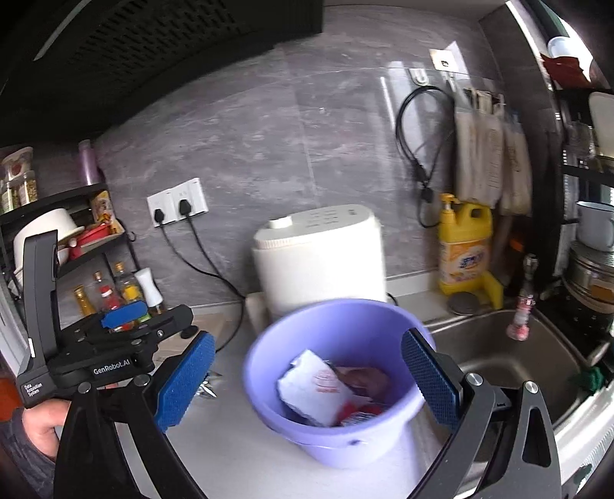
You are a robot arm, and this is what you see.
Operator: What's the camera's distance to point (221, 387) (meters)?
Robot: 0.394 m.
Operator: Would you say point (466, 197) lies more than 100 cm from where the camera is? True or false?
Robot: False.
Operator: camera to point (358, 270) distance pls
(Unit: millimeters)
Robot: 316 mm.
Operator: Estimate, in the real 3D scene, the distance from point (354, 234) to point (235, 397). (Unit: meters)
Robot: 0.351 m.
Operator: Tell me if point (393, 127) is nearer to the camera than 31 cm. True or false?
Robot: False.
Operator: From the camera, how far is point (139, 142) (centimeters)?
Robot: 45.3 cm.
